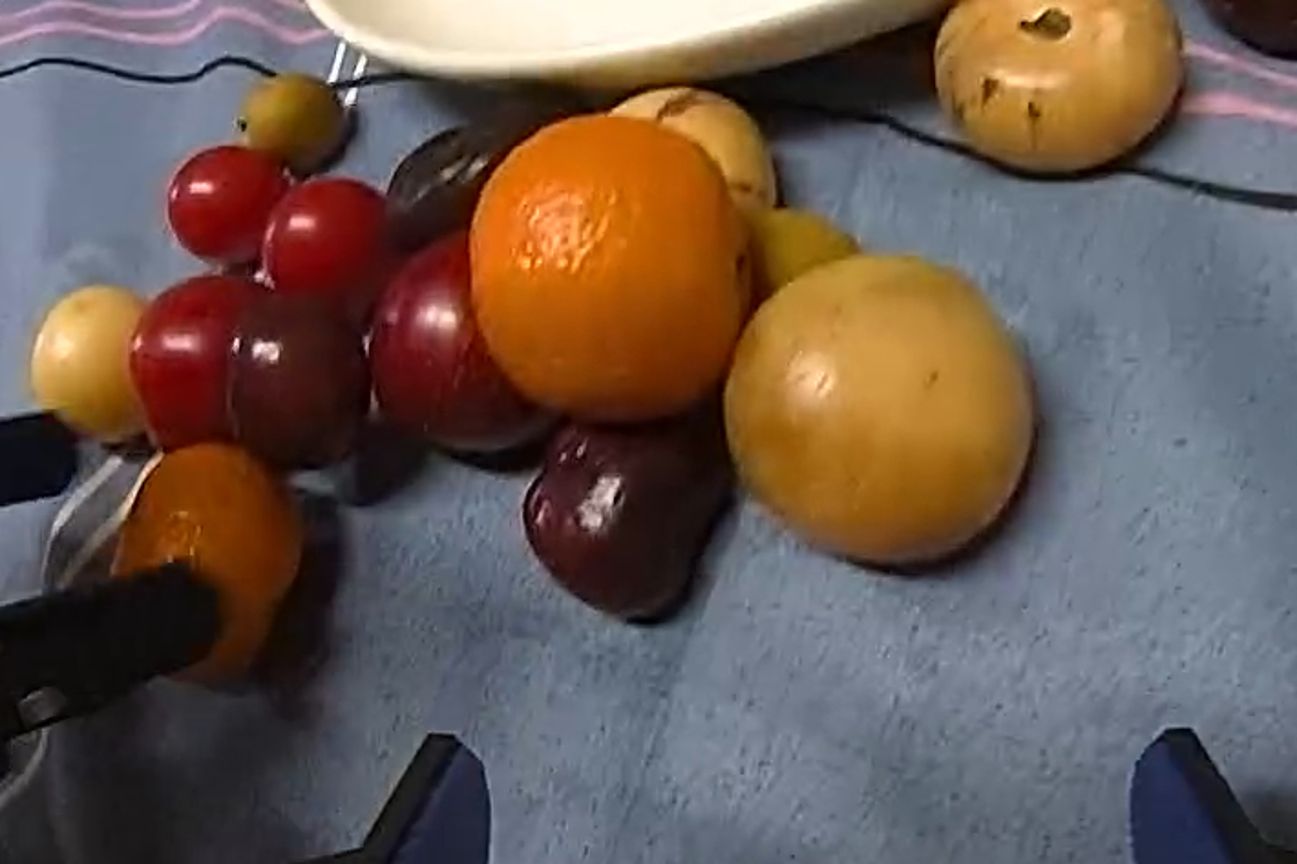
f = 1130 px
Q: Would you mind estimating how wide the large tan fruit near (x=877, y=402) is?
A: about 1.8 in
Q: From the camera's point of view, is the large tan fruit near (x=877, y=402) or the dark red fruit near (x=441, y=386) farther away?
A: the dark red fruit
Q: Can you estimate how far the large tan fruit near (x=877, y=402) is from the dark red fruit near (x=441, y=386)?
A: about 3.1 in
